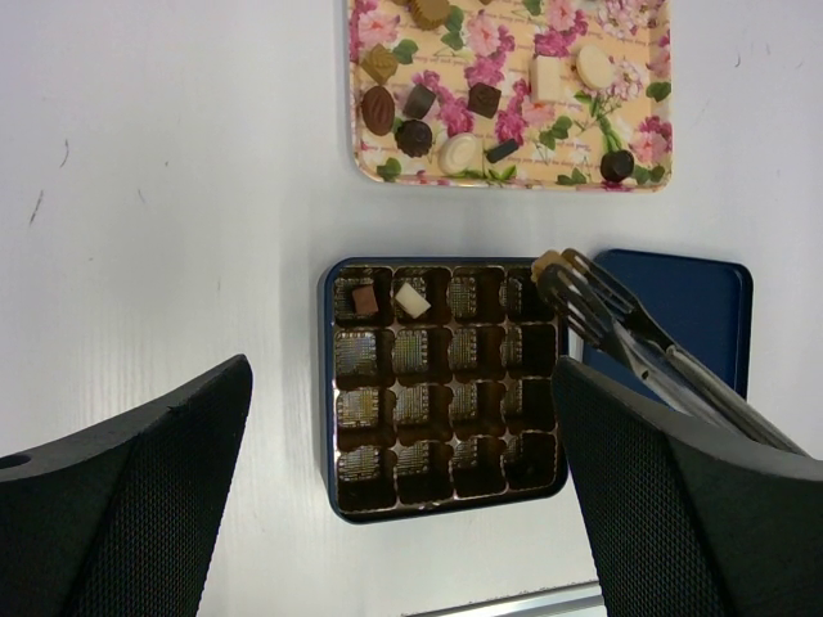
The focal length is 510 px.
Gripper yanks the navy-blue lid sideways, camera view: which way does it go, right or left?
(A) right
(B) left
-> B
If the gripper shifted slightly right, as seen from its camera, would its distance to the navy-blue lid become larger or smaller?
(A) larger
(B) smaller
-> B
